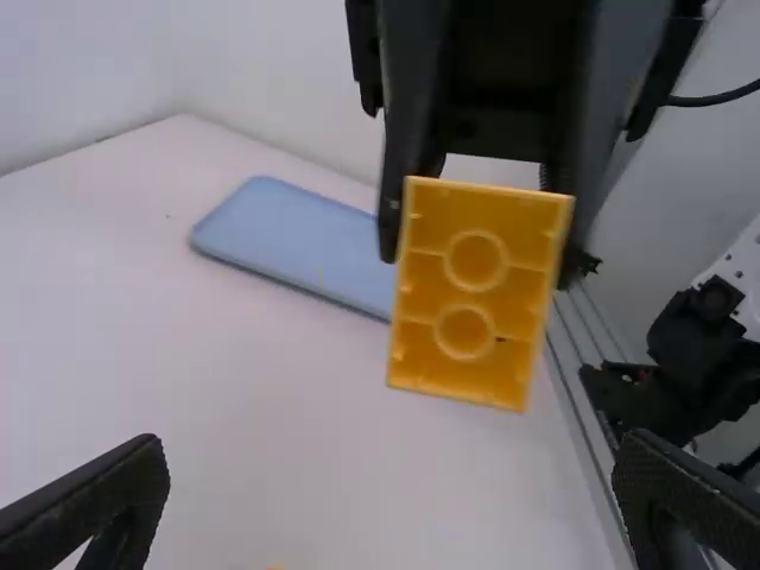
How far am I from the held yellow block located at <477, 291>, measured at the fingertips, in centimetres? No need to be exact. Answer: 4 centimeters
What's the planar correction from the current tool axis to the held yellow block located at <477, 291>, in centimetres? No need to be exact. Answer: 2 centimeters right and 3 centimeters up
